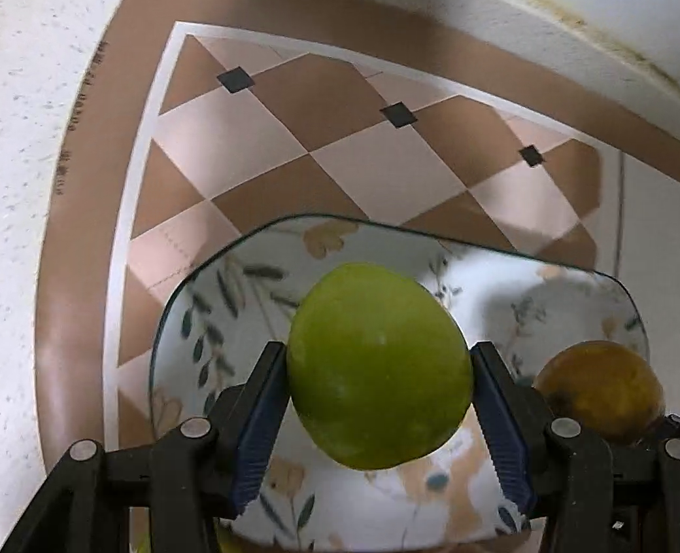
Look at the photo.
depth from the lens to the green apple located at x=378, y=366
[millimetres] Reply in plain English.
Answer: About 98 mm.
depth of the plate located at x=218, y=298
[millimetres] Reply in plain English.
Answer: About 158 mm.
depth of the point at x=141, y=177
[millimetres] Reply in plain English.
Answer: About 167 mm.
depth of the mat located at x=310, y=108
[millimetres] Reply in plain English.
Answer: About 180 mm.
